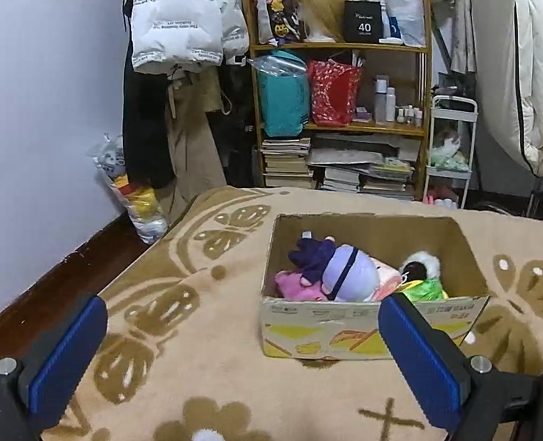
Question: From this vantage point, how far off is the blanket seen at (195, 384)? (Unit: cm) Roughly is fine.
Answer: Depth: 32 cm.

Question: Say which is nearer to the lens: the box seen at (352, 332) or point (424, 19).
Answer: Closer: the box seen at (352, 332)

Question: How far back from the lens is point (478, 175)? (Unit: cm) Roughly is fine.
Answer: I'd say 135 cm.

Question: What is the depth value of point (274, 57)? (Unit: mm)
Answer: 1090 mm or so.

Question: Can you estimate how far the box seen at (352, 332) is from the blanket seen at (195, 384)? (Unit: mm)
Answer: ~181 mm

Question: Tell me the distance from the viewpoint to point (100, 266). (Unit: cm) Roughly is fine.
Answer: Around 124 cm.

